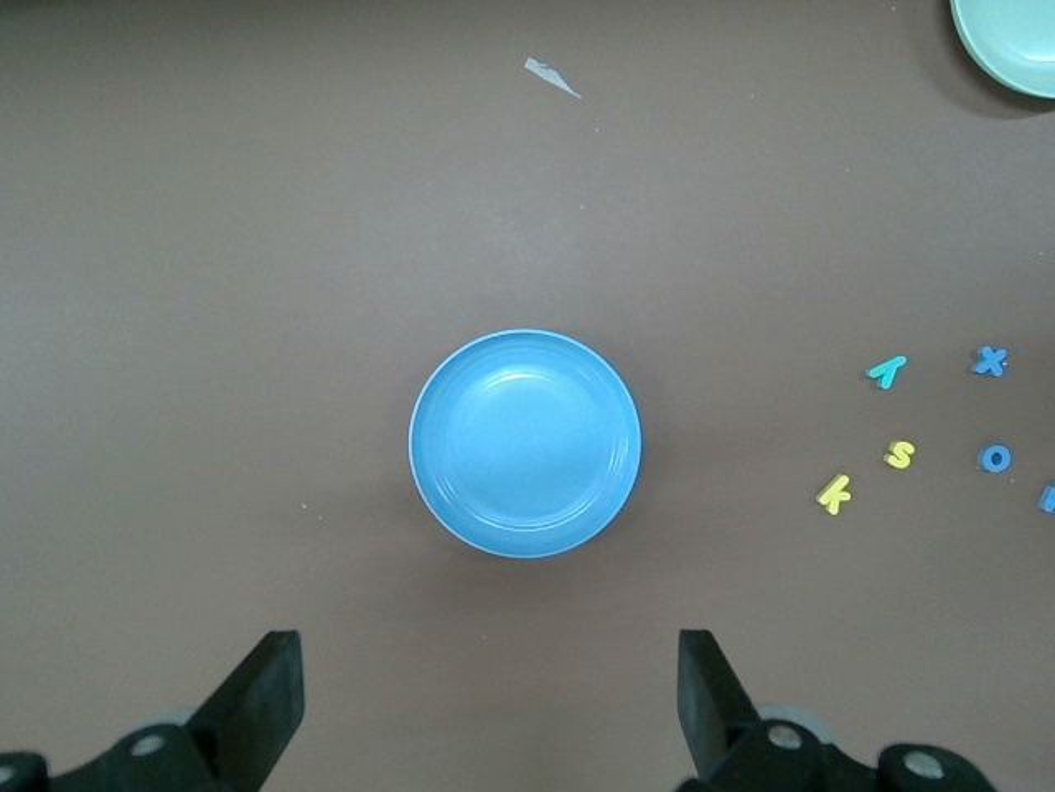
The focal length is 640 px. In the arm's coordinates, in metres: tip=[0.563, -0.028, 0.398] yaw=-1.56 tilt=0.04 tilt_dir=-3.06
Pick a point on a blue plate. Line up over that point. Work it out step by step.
Blue plate: pixel (525, 429)
Where the gripper would land: (519, 414)
Gap right in the picture ≈ 0.004 m
Gap up in the picture ≈ -0.013 m
Picture right, in the arm's axes = (cos(yaw), sin(yaw)) = (cos(-1.56), sin(-1.56)) = (0.011, -1.000)
Picture up, in the arm's axes = (-sin(yaw), cos(yaw)) = (1.000, 0.011)
Move = gap right * picture right + gap up * picture up = 0.004 * (0.011, -1.000) + (-0.013) * (1.000, 0.011) = (-0.013, -0.004) m
Target = tip + move = (0.563, -0.028) + (-0.013, -0.004) = (0.550, -0.032) m
Length of the move = sqrt((-0.013)^2 + (-0.004)^2) = 0.014 m
Already lined up (within 0.02 m)? 0.014 < 0.02, so yes
